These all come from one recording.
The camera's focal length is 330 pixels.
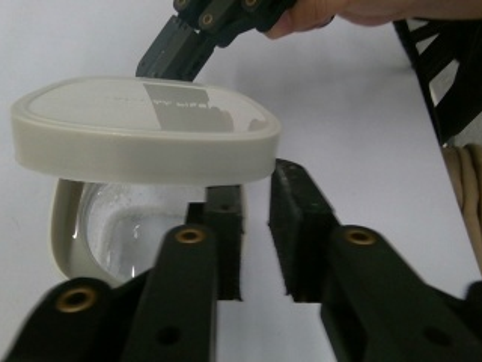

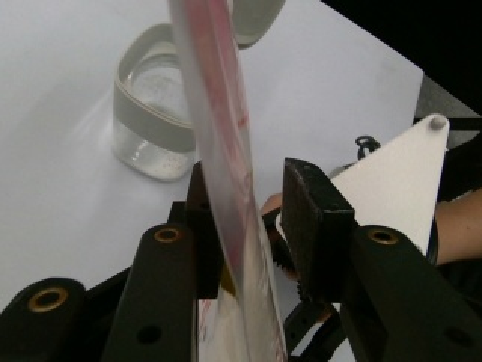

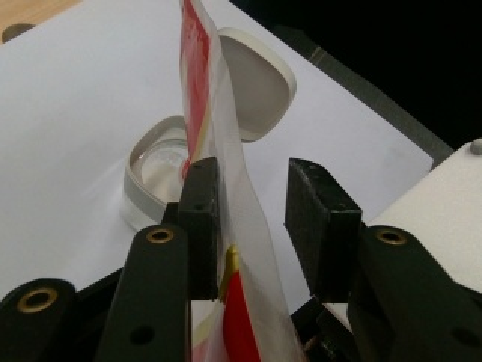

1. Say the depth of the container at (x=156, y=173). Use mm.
279
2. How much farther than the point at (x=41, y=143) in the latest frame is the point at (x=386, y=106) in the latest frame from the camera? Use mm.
1003
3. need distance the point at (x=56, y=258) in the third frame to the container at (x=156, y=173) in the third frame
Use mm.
114
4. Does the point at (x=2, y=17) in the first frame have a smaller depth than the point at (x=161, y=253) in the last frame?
No
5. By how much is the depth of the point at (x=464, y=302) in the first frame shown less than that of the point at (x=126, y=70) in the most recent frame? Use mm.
312
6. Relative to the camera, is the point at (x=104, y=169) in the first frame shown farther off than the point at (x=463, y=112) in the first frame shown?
No
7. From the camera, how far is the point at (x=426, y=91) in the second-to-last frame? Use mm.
1461
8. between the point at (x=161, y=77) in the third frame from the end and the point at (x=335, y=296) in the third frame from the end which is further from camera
point at (x=161, y=77) in the third frame from the end
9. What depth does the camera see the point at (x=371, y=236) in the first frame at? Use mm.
77
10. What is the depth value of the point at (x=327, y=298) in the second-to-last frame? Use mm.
84
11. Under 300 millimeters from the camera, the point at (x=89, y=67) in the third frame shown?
No
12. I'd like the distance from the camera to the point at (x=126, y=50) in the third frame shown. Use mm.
387
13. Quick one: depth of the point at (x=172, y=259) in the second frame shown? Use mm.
67
